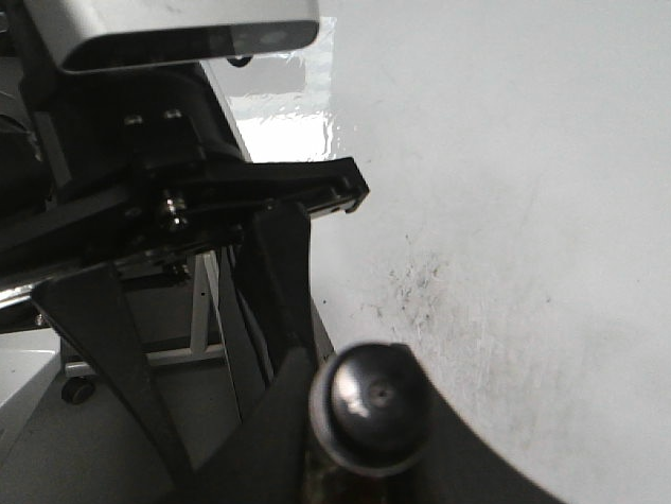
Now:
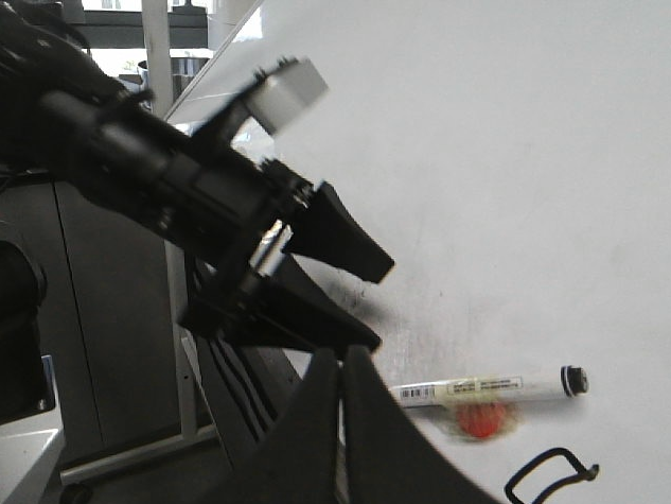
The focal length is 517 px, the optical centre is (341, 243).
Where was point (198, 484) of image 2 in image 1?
[200, 399]
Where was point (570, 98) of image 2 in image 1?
out of view
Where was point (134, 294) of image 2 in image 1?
hidden
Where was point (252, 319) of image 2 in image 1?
moved
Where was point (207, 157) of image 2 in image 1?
moved
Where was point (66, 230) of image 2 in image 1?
hidden
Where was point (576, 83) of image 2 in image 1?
out of view
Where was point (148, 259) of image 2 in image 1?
hidden
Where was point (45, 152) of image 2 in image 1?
moved
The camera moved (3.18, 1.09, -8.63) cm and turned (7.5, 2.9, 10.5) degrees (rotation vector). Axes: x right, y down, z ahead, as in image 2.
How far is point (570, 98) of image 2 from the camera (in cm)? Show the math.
Match in image 1: out of view, so can't triangulate
Depth by eye ≈ 35.7 cm
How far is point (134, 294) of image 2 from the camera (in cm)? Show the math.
Match in image 1: hidden, so can't triangulate
Depth by eye ≈ 103.0 cm
